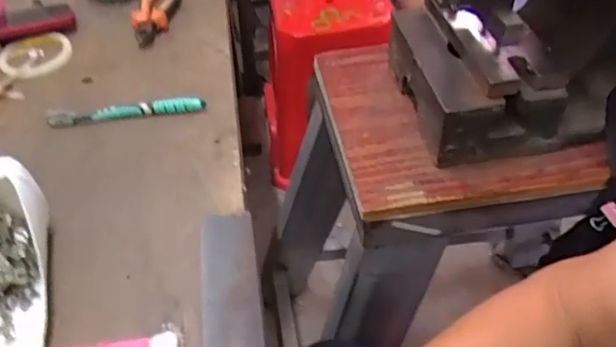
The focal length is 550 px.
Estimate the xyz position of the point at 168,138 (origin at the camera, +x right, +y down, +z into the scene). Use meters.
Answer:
(-0.157, -0.040, 0.610)

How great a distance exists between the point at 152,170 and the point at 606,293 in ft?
1.397

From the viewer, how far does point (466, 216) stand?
605mm

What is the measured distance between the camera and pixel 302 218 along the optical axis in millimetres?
1041

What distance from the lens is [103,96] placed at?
2.247 feet

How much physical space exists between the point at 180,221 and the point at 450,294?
2.831ft

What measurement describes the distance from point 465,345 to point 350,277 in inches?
10.63

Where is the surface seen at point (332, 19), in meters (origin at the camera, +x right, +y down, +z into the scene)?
(0.057, -0.366, 1.306)

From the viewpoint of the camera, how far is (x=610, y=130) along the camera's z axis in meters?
0.615

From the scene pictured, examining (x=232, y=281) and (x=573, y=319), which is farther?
(x=232, y=281)

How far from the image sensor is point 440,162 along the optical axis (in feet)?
2.007

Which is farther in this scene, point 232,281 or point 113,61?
point 113,61

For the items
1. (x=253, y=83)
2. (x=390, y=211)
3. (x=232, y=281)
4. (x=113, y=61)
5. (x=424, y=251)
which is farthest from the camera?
(x=253, y=83)

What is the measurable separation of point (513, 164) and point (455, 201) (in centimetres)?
8.3

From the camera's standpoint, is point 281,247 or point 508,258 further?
point 508,258

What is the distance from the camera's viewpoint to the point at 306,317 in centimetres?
121.9

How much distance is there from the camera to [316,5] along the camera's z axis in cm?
137.1

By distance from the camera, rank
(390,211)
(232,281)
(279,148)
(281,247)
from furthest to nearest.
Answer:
(279,148)
(281,247)
(390,211)
(232,281)

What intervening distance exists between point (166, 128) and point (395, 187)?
26.6 cm

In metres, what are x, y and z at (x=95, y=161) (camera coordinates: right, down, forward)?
(-0.234, -0.014, 0.589)

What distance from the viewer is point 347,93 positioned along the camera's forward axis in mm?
718

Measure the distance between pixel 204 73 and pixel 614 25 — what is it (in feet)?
1.526

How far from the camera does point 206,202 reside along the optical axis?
21.69 inches
